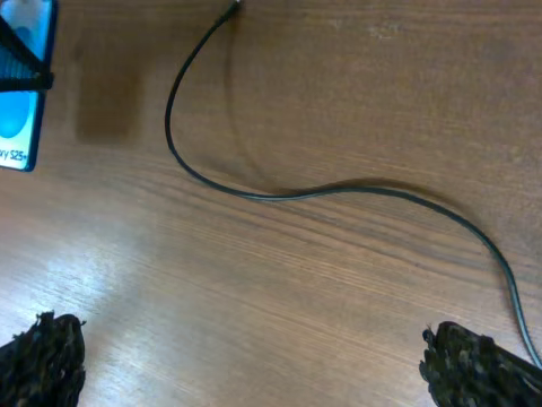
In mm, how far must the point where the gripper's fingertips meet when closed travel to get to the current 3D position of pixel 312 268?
209

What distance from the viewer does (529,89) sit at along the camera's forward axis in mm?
246

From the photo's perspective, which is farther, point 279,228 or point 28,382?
point 279,228

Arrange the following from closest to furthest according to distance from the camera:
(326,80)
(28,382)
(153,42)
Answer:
(28,382)
(326,80)
(153,42)

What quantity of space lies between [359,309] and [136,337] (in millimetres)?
224

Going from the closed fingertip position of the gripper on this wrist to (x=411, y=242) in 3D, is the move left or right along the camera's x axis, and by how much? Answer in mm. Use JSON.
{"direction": "right", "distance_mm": 106}

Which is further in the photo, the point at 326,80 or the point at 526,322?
the point at 326,80

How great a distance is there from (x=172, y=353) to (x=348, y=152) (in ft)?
0.812

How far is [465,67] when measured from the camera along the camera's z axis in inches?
10.20

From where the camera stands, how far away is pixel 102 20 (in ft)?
1.230

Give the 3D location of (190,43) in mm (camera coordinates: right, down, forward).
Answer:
(-75, -149, 338)

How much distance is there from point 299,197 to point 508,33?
7.22 inches

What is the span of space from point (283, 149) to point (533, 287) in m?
0.202

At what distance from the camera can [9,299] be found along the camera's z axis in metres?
0.429

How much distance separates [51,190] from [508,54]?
44.4cm

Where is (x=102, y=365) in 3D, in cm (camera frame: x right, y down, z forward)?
(-17.8, 17.1, 37.9)

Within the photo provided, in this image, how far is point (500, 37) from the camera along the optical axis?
25.2 centimetres

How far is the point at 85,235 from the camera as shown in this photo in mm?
385

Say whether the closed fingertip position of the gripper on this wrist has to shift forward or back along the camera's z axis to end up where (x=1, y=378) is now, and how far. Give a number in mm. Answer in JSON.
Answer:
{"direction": "back", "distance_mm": 30}

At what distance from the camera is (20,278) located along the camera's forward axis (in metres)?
0.422

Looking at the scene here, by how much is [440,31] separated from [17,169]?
1.212 ft

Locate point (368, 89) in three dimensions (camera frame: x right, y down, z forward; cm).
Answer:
(7.5, -8.7, 28.2)

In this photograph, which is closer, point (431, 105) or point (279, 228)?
point (431, 105)

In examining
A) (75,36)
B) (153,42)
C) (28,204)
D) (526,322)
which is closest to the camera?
(526,322)

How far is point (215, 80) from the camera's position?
32.9cm

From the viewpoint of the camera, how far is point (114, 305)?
0.373 metres

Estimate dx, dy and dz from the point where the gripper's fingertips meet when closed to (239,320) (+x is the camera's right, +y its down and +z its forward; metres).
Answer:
(-0.025, 0.069, 0.228)
